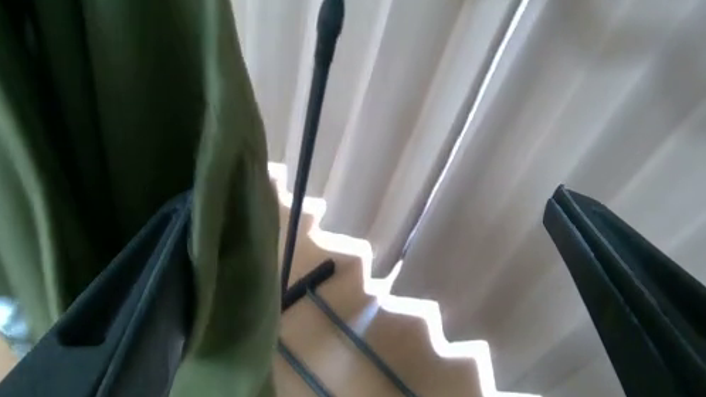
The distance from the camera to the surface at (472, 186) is 88.6 centimeters.
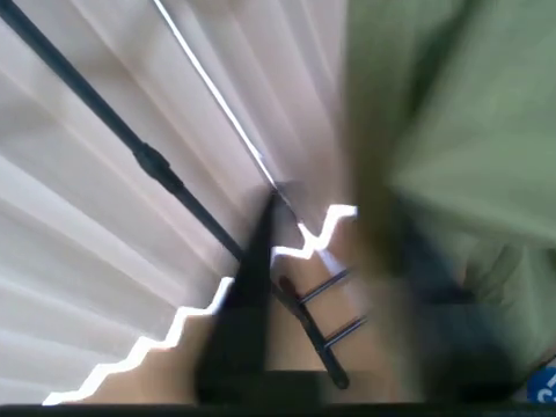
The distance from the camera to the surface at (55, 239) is 92.7 centimeters.
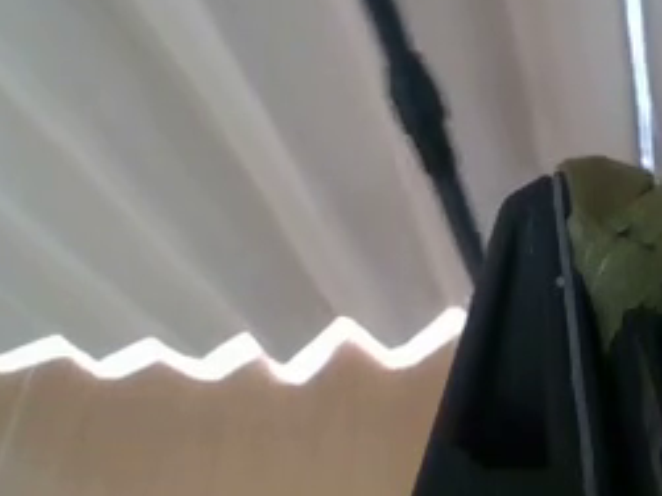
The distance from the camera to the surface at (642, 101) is 84.9 centimeters.
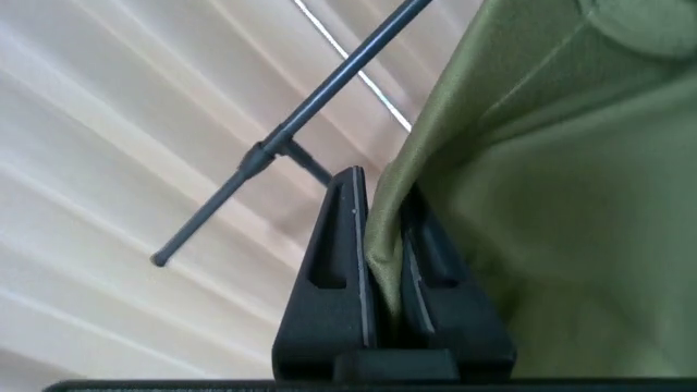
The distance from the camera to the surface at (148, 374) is 112.1 centimeters.
